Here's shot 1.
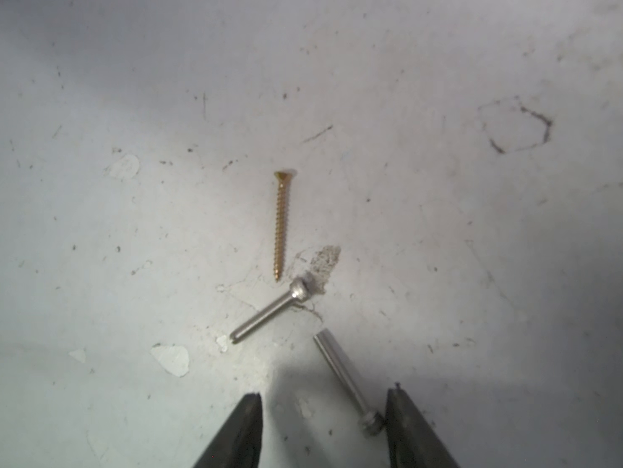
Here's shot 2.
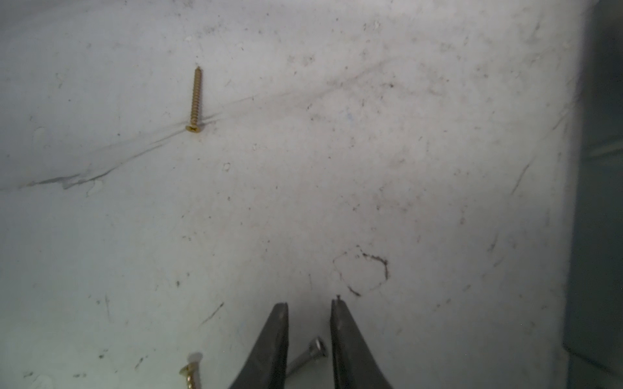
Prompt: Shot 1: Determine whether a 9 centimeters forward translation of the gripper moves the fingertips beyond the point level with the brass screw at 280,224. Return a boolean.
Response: true

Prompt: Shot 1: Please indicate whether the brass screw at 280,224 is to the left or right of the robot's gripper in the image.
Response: left

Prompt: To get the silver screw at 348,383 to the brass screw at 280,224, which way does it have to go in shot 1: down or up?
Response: up

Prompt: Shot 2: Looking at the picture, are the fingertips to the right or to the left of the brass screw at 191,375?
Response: right

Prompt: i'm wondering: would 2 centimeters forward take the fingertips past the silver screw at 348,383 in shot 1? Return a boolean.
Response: true

